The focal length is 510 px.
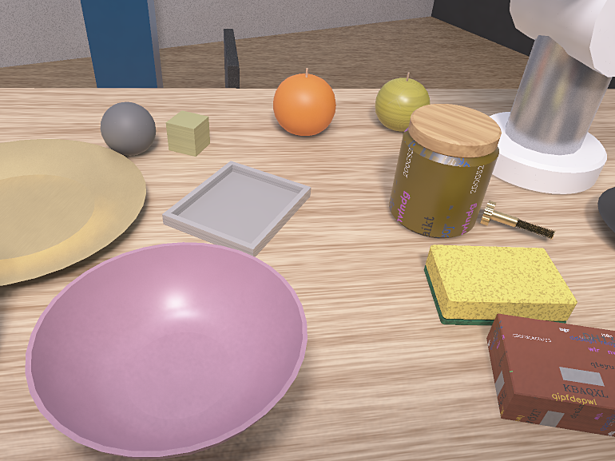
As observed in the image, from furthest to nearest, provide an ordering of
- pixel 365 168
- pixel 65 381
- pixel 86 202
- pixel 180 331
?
pixel 365 168
pixel 86 202
pixel 180 331
pixel 65 381

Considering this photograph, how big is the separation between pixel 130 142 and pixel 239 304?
25.4cm

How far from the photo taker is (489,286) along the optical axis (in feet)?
1.285

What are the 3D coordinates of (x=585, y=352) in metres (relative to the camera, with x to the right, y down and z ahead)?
(0.189, 0.083, 0.346)

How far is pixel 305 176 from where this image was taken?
1.812 feet

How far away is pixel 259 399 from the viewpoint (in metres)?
0.310

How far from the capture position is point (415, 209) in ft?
1.530

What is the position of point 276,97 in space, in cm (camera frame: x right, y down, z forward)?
(-3.6, -15.6, 59.5)

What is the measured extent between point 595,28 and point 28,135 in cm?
59.1

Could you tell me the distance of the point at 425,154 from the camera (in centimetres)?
43.6

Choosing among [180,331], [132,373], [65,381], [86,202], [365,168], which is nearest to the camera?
[65,381]

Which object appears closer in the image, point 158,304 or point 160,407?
point 160,407

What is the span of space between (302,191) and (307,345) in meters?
0.185

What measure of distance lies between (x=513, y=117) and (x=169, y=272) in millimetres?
420

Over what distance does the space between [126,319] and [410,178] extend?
265 millimetres

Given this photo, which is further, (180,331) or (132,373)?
(180,331)

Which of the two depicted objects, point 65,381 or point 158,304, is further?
point 158,304

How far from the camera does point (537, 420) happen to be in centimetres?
32.9

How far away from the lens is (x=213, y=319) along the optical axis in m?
0.374

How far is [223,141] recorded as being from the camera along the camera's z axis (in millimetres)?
601

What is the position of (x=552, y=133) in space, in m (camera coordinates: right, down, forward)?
(0.262, -0.104, 0.544)

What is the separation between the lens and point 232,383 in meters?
0.336

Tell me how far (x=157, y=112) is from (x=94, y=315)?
14.64 inches
